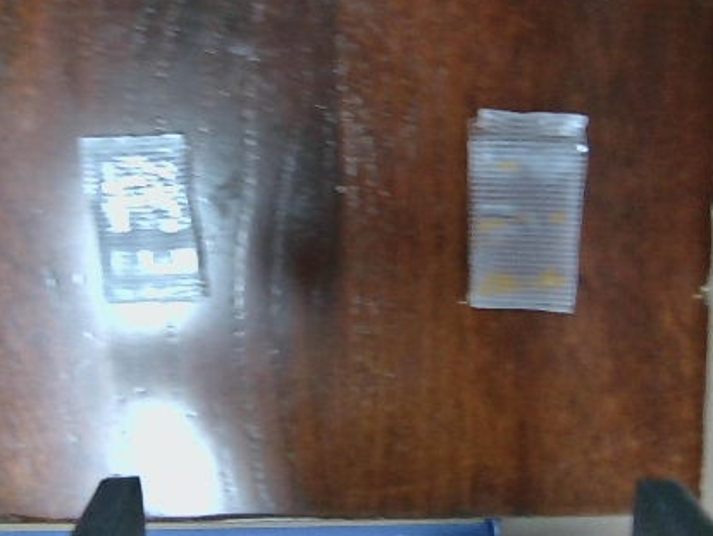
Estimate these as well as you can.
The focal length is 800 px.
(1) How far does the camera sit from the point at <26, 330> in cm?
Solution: 24.9 centimetres
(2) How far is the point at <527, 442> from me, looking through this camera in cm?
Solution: 26.7 centimetres
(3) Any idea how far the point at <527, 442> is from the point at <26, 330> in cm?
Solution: 16.6 centimetres
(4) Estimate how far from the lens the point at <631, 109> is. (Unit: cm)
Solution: 24.5 centimetres
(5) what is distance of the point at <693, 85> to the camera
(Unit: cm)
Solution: 24.4 centimetres
